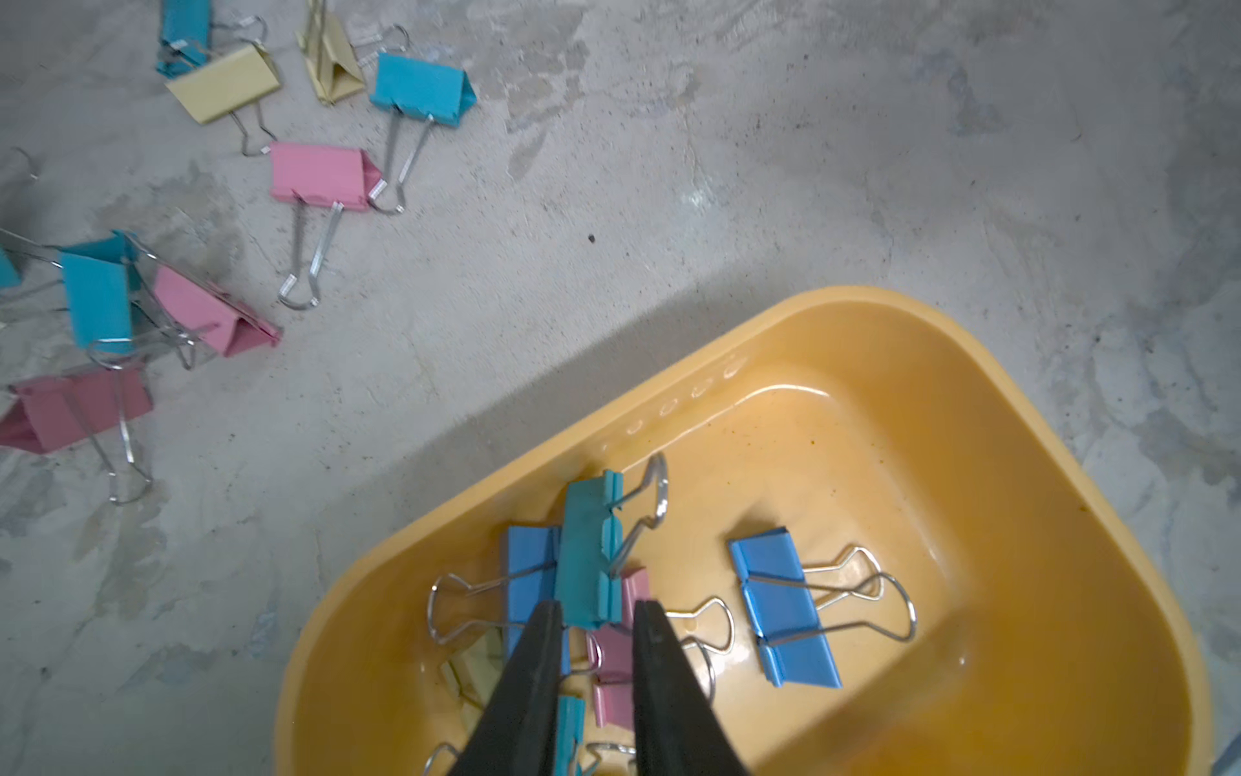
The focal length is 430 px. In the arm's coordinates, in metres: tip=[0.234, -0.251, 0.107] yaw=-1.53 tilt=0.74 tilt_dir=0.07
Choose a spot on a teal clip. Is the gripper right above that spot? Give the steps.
Teal clip: pixel (588, 588)
Where the gripper would land: (605, 582)
Error right in the picture ≈ -0.006 m
Error up in the picture ≈ -0.002 m
Picture right, in the arm's axes = (cos(yaw), sin(yaw)) = (cos(-1.53), sin(-1.53)) = (0.041, -0.999)
Picture up, in the arm's axes = (-sin(yaw), cos(yaw)) = (0.999, 0.041)
Move = error right × picture right + error up × picture up = -0.006 × (0.041, -0.999) + (-0.002) × (0.999, 0.041) = (-0.002, 0.006) m
New position = tip + move = (0.234, -0.251) + (-0.002, 0.006) = (0.232, -0.245) m
Length of the move = √((-0.002)² + 0.006²) = 0.006 m
Lined up (within 0.02 m)? 0.006 < 0.02, so yes
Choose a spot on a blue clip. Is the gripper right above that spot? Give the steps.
Blue clip: pixel (97, 265)
Where the gripper would land: (605, 582)
Error right in the picture ≈ -0.227 m
Error up in the picture ≈ 0.120 m
Picture right, in the arm's axes = (cos(yaw), sin(yaw)) = (cos(-1.53), sin(-1.53)) = (0.041, -0.999)
Picture up, in the arm's axes = (-sin(yaw), cos(yaw)) = (0.999, 0.041)
Move = error right × picture right + error up × picture up = -0.227 × (0.041, -0.999) + 0.120 × (0.999, 0.041) = (0.111, 0.232) m
New position = tip + move = (0.234, -0.251) + (0.111, 0.232) = (0.345, -0.019) m
Length of the move = √(0.111² + 0.232²) = 0.257 m
Lined up (within 0.02 m)? 0.257 ≥ 0.02, so no
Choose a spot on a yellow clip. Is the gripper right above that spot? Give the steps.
Yellow clip: pixel (226, 85)
Where the gripper would land: (605, 582)
Error right in the picture ≈ -0.212 m
Error up in the picture ≈ 0.236 m
Picture right, in the arm's axes = (cos(yaw), sin(yaw)) = (cos(-1.53), sin(-1.53)) = (0.041, -0.999)
Picture up, in the arm's axes = (-sin(yaw), cos(yaw)) = (0.999, 0.041)
Move = error right × picture right + error up × picture up = -0.212 × (0.041, -0.999) + 0.236 × (0.999, 0.041) = (0.227, 0.221) m
New position = tip + move = (0.234, -0.251) + (0.227, 0.221) = (0.461, -0.030) m
Length of the move = √(0.227² + 0.221²) = 0.317 m
Lined up (within 0.02 m)? 0.317 ≥ 0.02, so no
